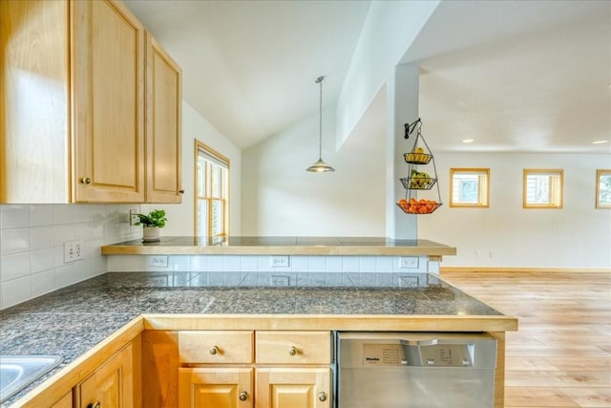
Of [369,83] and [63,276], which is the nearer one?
[63,276]

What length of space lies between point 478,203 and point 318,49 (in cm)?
450

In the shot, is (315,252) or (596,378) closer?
(315,252)

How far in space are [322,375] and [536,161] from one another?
253 inches

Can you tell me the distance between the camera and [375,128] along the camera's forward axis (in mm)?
3666

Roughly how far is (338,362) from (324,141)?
480 centimetres

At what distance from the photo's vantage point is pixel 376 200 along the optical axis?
5656mm

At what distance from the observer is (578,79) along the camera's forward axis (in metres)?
2.33

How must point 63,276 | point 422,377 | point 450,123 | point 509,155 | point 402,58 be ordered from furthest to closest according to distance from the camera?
point 509,155, point 450,123, point 402,58, point 63,276, point 422,377

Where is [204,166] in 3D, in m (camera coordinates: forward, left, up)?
(3.80, 1.26, 0.47)

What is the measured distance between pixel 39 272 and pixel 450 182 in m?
5.95

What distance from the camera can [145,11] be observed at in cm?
165

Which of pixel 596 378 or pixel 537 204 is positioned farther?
pixel 537 204

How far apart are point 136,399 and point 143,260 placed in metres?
0.83

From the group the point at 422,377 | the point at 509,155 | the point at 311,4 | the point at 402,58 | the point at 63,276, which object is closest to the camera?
the point at 422,377

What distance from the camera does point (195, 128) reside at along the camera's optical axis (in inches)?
125

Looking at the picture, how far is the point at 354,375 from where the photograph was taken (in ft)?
3.66

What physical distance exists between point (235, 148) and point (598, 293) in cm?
589

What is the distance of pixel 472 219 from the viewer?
5766mm

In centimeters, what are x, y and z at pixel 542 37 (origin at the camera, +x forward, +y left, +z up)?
(164, -128, 90)

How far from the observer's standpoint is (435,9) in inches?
52.6

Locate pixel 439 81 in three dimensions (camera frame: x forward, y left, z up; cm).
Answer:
(229, -101, 92)

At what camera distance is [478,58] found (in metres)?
1.88
